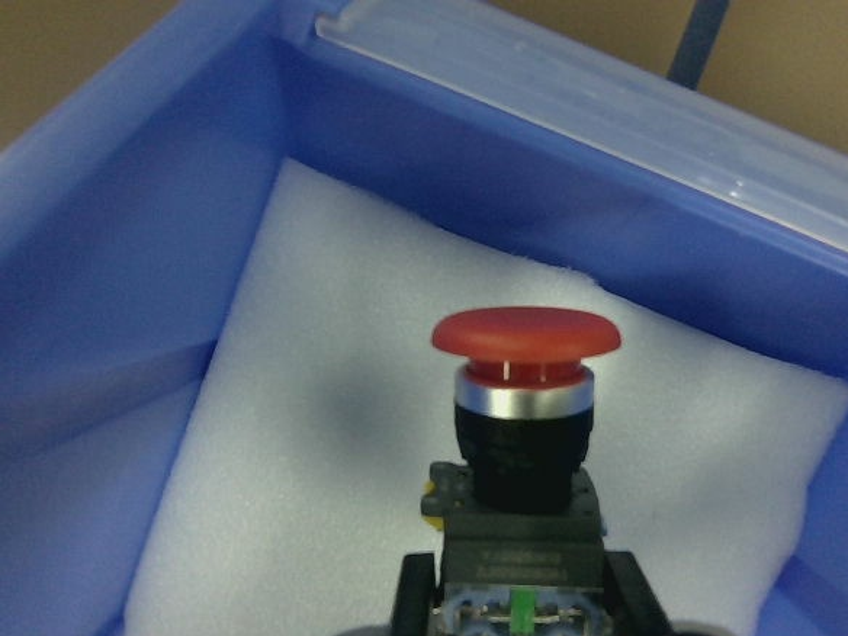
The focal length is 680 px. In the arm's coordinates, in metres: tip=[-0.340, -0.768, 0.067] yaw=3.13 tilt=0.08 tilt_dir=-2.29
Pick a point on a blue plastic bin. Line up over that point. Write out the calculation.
Blue plastic bin: pixel (482, 122)
Where the gripper would land: (517, 591)
Offset right in the picture ≈ -0.007 m
Offset up in the picture ≈ 0.107 m
Picture right, in the arm's axes = (cos(yaw), sin(yaw)) = (cos(3.13), sin(3.13)) = (-1.000, 0.012)
Picture up, in the arm's axes = (-sin(yaw), cos(yaw)) = (-0.012, -1.000)
Move = offset right * picture right + offset up * picture up = -0.007 * (-1.000, 0.012) + 0.107 * (-0.012, -1.000) = (0.006, -0.107) m
New position = tip + move = (-0.340, -0.768) + (0.006, -0.107) = (-0.334, -0.875) m
Length of the move = sqrt(0.006^2 + (-0.107)^2) = 0.107 m
Lined up to begin with (within 0.02 m)? 0.107 >= 0.02, so no
